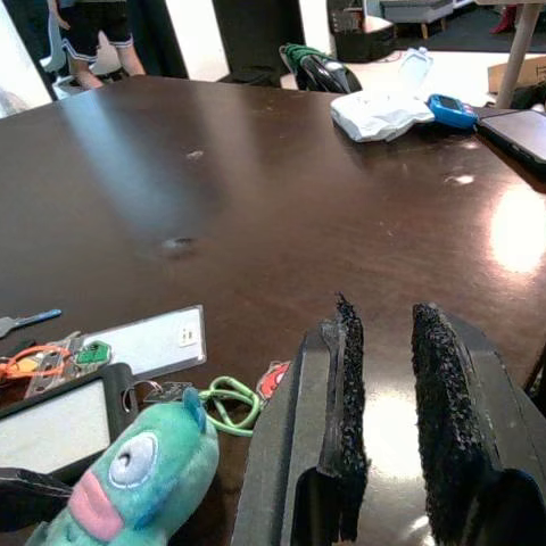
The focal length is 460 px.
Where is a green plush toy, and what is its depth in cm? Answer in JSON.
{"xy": [150, 480], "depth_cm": 17.7}
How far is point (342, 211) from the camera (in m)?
0.419
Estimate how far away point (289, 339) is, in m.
0.291
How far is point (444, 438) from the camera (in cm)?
7.8
